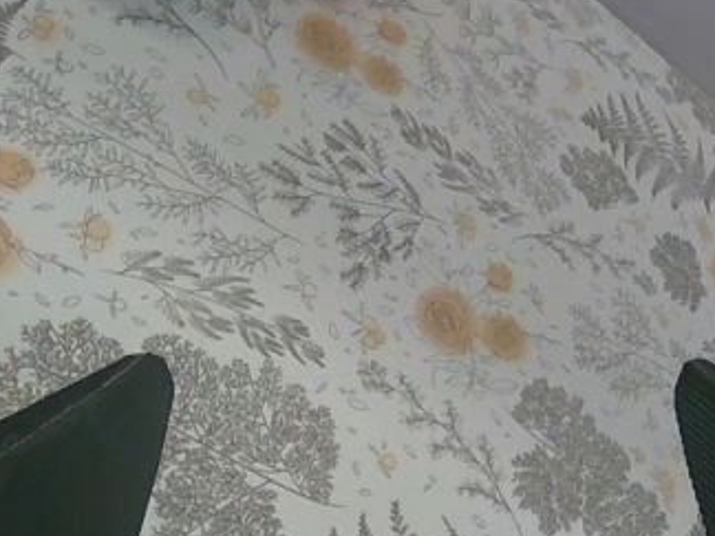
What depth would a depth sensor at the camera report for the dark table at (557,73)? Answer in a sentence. There isn't a dark table in this view.
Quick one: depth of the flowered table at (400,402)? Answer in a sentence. It's 44.2cm away.
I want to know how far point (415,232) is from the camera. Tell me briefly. Roughly 49.4cm.
